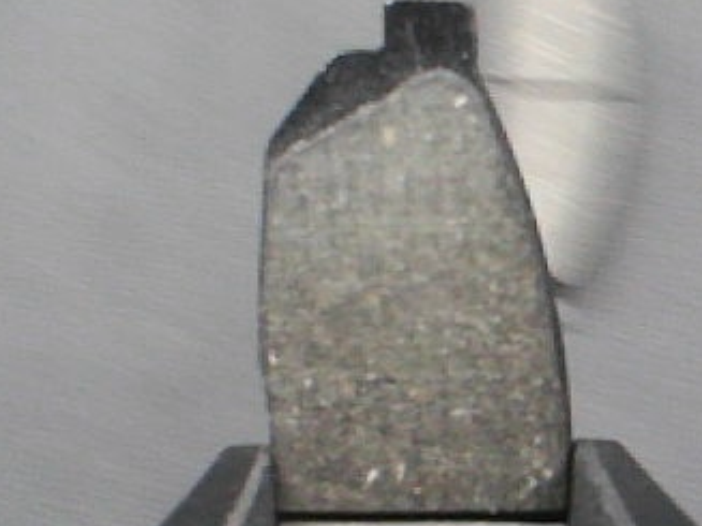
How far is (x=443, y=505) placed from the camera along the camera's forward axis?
0.379 ft

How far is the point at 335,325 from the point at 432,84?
2.8 cm

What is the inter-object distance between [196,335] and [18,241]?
69 millimetres

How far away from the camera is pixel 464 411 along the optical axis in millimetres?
116

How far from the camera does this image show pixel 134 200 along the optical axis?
1.074 feet

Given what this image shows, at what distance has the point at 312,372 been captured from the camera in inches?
4.59

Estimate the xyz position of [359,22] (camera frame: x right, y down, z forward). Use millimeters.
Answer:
(3, -74, 328)

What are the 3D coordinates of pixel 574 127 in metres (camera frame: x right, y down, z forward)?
(0.060, -0.036, 0.283)

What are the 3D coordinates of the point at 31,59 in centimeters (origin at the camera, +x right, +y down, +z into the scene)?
(-10.3, -6.6, 35.5)

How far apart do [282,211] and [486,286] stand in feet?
0.078

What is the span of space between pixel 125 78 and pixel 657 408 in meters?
0.193

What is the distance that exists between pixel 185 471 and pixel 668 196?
15.2 centimetres

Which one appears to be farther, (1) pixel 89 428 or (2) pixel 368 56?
(1) pixel 89 428

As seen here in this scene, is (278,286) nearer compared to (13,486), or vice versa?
(278,286)

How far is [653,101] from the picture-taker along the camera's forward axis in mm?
296

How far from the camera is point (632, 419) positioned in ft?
0.884

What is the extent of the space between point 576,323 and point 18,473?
16.2 cm

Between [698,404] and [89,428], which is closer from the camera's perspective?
[698,404]

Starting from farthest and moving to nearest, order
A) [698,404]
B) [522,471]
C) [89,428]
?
[89,428] > [698,404] > [522,471]

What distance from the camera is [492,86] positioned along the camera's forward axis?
0.312 meters

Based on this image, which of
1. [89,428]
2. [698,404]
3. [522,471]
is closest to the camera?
[522,471]

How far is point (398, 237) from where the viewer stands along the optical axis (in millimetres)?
115

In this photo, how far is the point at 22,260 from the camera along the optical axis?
1.087ft
